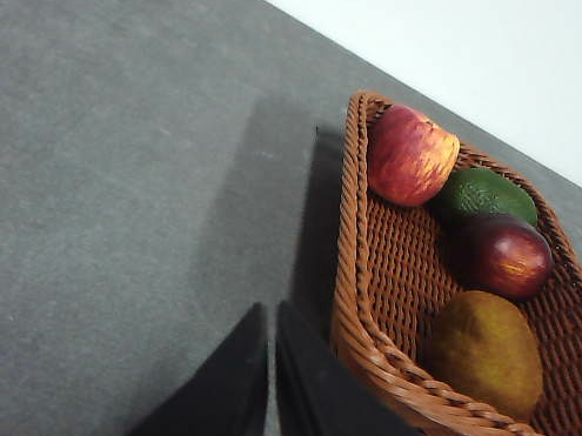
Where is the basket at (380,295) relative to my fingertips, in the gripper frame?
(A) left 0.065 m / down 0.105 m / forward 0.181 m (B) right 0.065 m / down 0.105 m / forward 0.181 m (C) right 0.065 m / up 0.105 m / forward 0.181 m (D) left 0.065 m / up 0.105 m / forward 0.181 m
B
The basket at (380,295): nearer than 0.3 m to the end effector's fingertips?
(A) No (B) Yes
B
